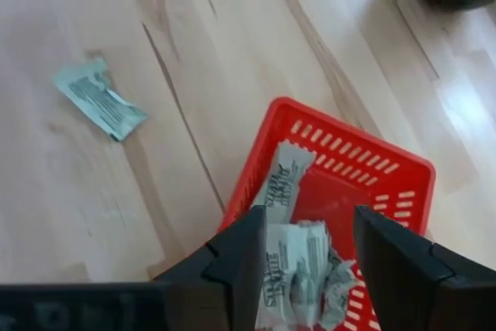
The along-axis distance from the fingertips to the red bin at pixel 384,190 works out to 106 millimetres.
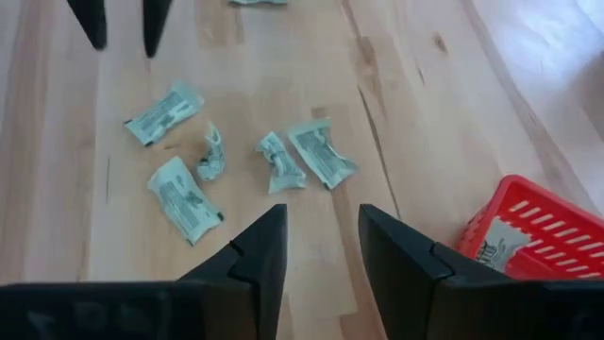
The along-axis distance from the fingertips to the packets at pixel 281,162 works out to 114 millimetres.
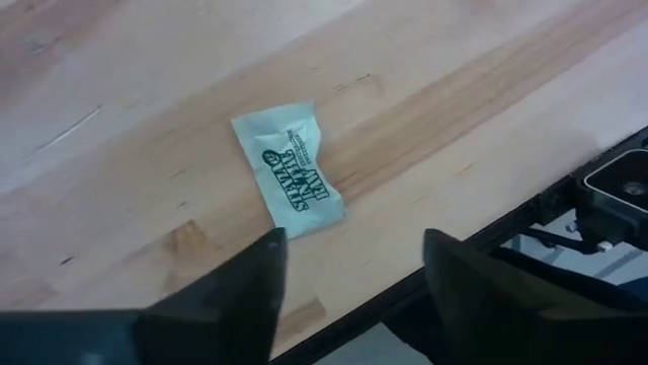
The along-axis distance from the fingertips to the single packet at pixel 291,172 works out to 40 millimetres.
